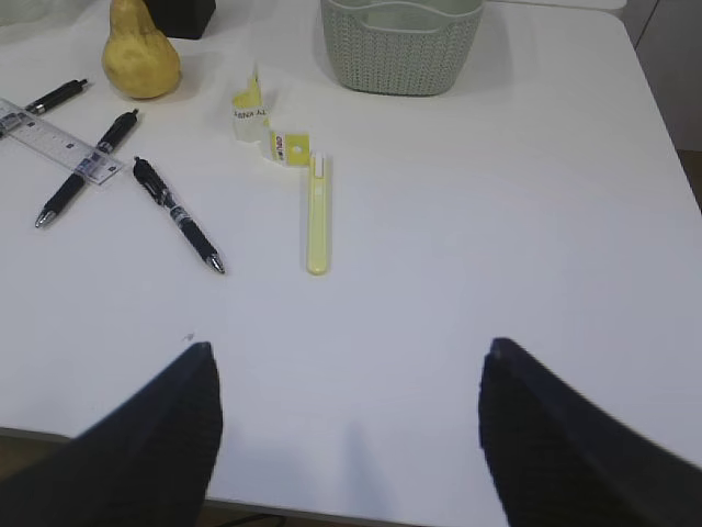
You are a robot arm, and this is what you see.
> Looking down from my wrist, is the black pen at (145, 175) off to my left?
Yes.
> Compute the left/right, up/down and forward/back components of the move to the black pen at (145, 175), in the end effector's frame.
Left: 6.3 inches; down: 2.4 inches; forward: 13.2 inches.
